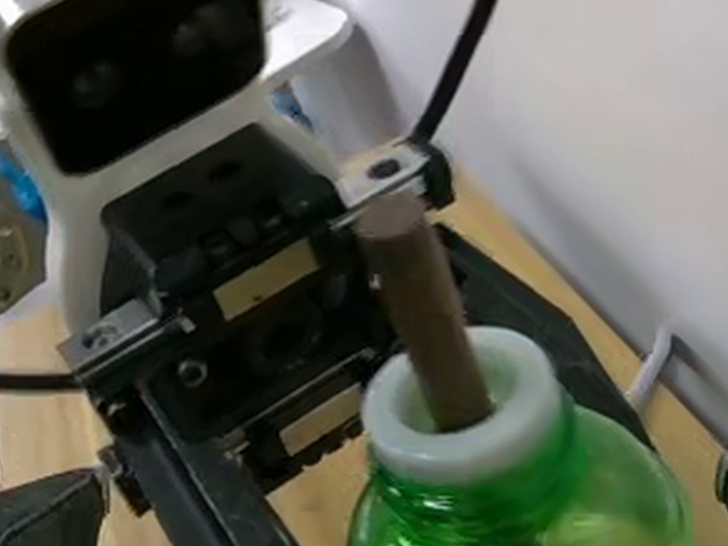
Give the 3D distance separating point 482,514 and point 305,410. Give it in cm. 8.4
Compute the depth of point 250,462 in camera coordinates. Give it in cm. 17.6
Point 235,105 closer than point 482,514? no
